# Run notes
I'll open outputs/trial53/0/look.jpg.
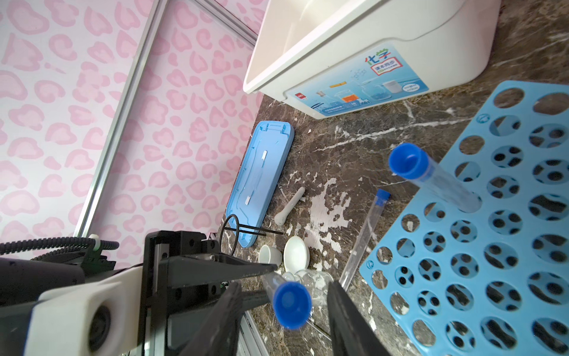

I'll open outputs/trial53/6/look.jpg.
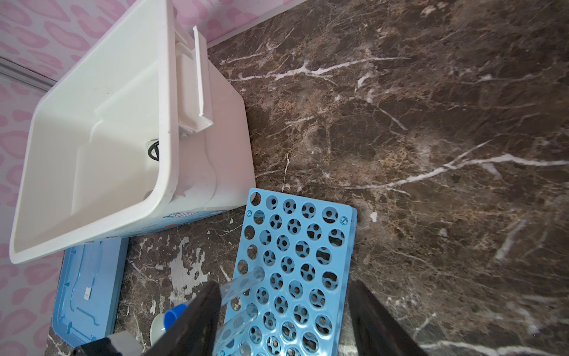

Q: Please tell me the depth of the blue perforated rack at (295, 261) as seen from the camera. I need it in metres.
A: 0.214
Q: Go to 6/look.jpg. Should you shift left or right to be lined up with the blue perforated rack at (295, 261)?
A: right
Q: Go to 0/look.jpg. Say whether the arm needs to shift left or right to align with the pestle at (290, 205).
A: right
